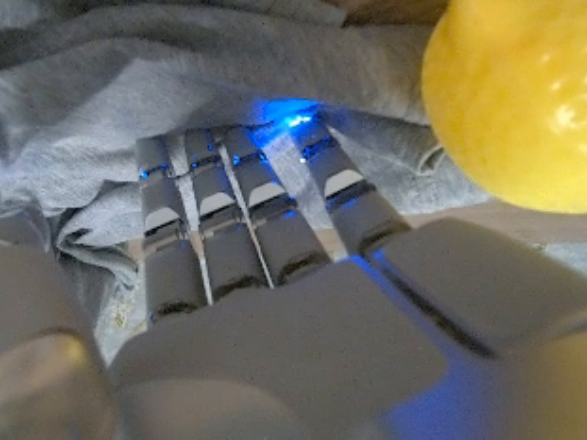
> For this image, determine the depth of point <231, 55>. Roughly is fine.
Approx. 11 cm.
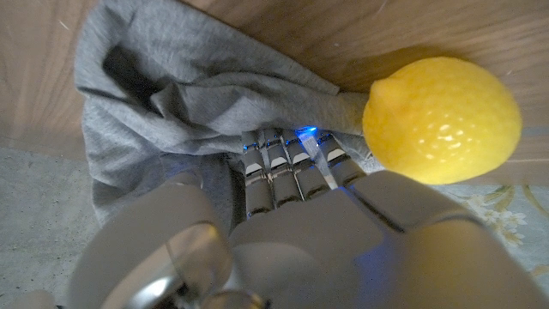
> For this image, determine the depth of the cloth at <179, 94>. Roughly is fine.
Approx. 12 cm.
